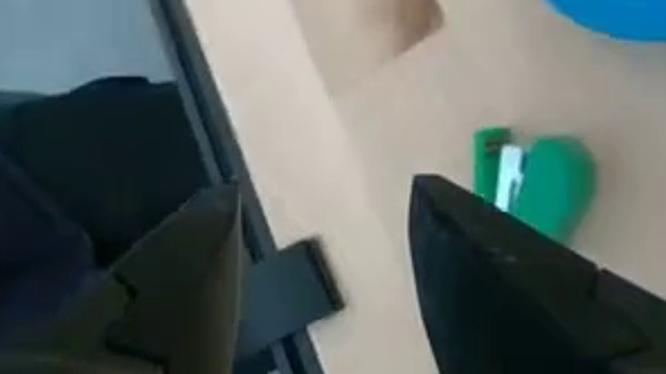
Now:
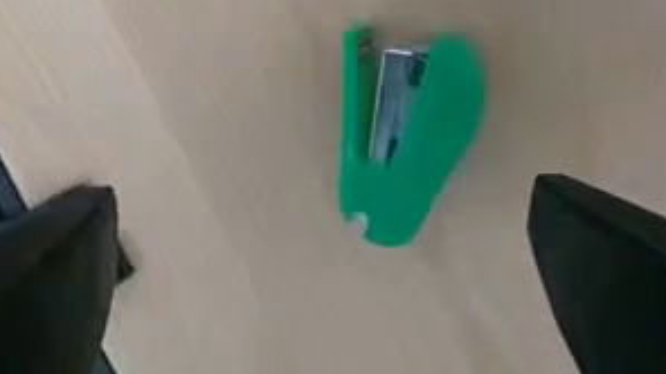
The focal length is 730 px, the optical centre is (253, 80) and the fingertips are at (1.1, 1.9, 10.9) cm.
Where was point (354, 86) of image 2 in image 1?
[482, 173]
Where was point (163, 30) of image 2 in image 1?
[370, 128]
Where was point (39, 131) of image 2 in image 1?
[290, 199]
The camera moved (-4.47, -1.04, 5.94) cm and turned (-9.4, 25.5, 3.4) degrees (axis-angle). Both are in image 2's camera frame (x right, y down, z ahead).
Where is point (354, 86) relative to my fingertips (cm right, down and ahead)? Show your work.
Same point in image 1: (482, 173)
Lens distortion: small
Without the rotation = (482, 173) rotated by (9.4, -25.5, -3.4) degrees = (150, 46)
Disparity in x = 150 − 354 = -204 px
Pixels from centre = 150 − 253 = -103 px
Depth = (focal length × move right − pixels from centre × move ahead) ÷ disparity = (730 × (-4.47) − (-103) × 5.94) ÷ (-204) = (-3263.1 − (-611.82)) ÷ (-204) = -2651.28 ÷ (-204) = 13.0 cm
Right of the camera = (x − centre x) × depth ÷ focal length = (354 − 253) × 13.0 ÷ 730 = 1.8 cm
Down from the camera = (y − centre y) × depth ÷ focal length = (86 − 80) × 13.0 ÷ 730 = 0.1 cm
From the fingertips = (right, down, depth) − fingertips = (1.8, 0.1, 13.0) − (1.1, 1.9, 10.9) = (0.7, -1.8, 2.1) cm
Between the fingers? no
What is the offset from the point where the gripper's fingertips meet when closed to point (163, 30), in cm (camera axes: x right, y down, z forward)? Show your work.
Same point in image 1: (370, 128)
Lens distortion: small
Without the rotation = (370, 128) rotated by (9.4, -25.5, -3.4) degrees = (37, 8)
Disparity in x = 37 − 163 = -126 px
Pixels from centre = 37 − 253 = -216 px
Depth = (focal length × move right − pixels from centre × move ahead) ÷ disparity = (730 × (-4.47) − (-216) × 5.94) ÷ (-126) = (-3263.1 − (-1283.04)) ÷ (-126) = -1980.06 ÷ (-126) = 15.7 cm
Right of the camera = (x − centre x) × depth ÷ focal length = (163 − 253) × 15.7 ÷ 730 = -1.9 cm
Down from the camera = (y − centre y) × depth ÷ focal length = (30 − 80) × 15.7 ÷ 730 = -1.1 cm
From the fingertips = (right, down, depth) − fingertips = (-1.9, -1.1, 15.7) − (1.1, 1.9, 10.9) = (-3.0, -3.0, 4.8) cm
Between the fingers? no
